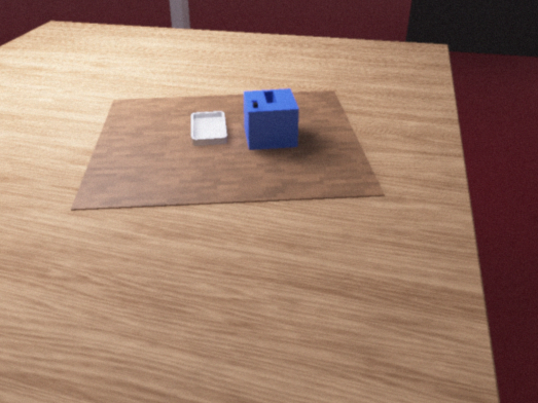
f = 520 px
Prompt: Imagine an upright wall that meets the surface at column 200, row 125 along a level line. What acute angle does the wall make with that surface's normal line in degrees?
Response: 0 degrees.

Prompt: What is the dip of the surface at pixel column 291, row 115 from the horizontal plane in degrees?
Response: 90 degrees.

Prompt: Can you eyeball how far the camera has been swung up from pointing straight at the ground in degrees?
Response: 54 degrees.

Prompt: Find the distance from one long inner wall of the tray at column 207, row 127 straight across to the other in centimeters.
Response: 5.0 cm.

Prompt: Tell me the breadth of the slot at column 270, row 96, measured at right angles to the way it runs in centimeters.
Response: 1.6 cm.

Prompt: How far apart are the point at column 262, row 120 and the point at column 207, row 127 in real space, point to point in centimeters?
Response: 12.3 cm.

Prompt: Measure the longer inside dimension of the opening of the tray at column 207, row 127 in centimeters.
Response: 8.9 cm.

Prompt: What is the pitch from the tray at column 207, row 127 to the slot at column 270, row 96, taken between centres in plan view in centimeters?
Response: 10.1 cm.

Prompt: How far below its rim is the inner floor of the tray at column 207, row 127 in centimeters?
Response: 0.9 cm.

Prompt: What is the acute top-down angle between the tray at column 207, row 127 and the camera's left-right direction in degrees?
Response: 83 degrees.

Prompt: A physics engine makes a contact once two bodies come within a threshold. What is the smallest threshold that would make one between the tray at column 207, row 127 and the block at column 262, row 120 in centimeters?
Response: 3.2 cm.

